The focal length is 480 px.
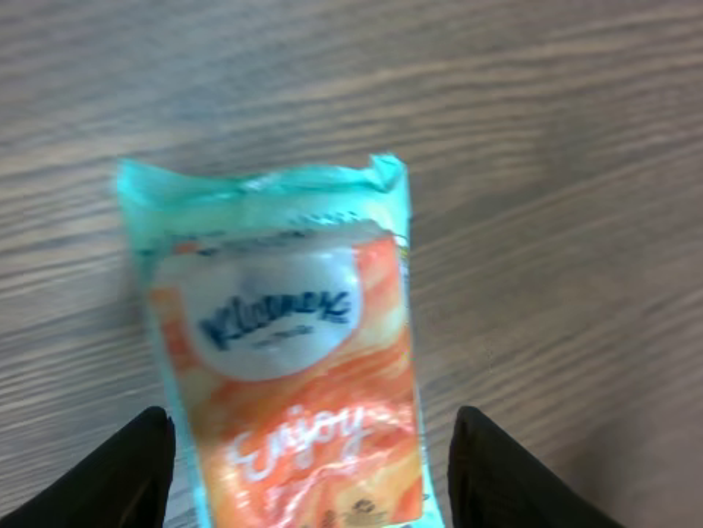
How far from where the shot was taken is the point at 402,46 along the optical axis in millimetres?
234

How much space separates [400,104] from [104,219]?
150 mm

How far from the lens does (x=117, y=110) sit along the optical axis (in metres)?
0.20

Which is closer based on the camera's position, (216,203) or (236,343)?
(236,343)

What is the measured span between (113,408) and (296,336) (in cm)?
16.3

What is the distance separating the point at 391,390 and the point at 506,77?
0.20 meters

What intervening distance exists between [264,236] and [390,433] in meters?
0.05

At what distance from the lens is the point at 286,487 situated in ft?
0.35

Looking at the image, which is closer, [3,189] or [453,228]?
[3,189]

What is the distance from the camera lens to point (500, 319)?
0.27m

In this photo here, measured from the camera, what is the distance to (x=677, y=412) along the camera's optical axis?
1.073 ft

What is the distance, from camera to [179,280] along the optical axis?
0.304 ft

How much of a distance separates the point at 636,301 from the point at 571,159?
99 mm

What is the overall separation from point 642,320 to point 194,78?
11.45 inches

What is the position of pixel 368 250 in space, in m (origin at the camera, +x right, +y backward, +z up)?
(0.003, -0.099, 0.003)

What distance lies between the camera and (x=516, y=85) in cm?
25.6

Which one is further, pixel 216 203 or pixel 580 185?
pixel 580 185

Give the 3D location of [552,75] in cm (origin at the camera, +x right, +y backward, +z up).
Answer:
(10.6, -26.2, 10.0)

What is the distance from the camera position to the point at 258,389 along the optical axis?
0.10 metres

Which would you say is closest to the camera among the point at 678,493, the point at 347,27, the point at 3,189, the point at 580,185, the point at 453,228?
the point at 3,189

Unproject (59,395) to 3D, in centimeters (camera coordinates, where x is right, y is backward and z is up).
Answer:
(-13.5, -20.6, -6.1)

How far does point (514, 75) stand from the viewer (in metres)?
0.26

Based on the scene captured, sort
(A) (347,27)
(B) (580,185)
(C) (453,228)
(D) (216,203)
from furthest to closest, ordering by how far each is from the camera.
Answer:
(B) (580,185) → (C) (453,228) → (A) (347,27) → (D) (216,203)
